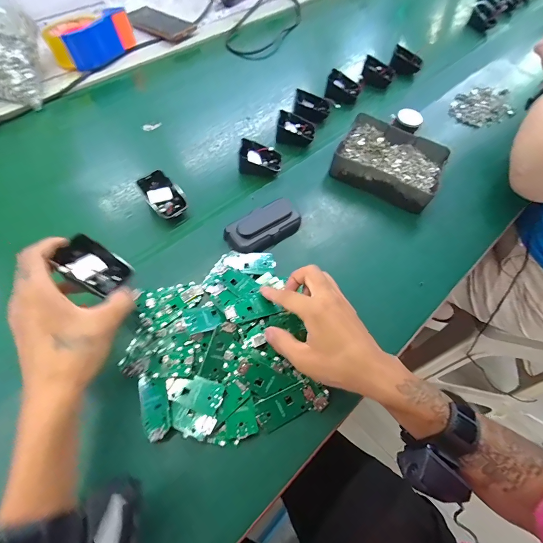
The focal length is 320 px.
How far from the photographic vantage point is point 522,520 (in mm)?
314

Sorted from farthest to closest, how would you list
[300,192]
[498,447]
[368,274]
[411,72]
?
1. [411,72]
2. [300,192]
3. [368,274]
4. [498,447]

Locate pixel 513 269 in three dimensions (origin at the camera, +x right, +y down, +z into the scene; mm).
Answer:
(451, -4, 598)

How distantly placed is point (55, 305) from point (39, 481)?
126 mm

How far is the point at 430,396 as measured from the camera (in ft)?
0.996

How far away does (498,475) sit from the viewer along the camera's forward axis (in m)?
0.299

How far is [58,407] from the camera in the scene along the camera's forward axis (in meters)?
0.233

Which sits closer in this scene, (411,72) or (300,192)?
(300,192)

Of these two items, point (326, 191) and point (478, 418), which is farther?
point (326, 191)

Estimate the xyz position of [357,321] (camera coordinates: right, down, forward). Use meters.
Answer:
(0.088, 0.051, 0.327)

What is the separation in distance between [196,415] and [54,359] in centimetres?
14.2

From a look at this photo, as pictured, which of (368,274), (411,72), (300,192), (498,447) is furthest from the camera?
(411,72)

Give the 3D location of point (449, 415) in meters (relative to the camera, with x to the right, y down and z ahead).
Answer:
(0.167, 0.135, 0.301)

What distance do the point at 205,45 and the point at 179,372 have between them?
2.335ft

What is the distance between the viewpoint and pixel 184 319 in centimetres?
34.9

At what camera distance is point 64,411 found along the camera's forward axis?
236mm

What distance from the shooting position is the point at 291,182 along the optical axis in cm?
52.5

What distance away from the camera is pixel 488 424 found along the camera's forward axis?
314 millimetres

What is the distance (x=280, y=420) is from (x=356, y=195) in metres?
0.347

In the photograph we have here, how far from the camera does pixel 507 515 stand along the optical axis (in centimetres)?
32.1

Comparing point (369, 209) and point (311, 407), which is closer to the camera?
point (311, 407)

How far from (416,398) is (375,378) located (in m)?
0.042

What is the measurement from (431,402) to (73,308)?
0.331 meters
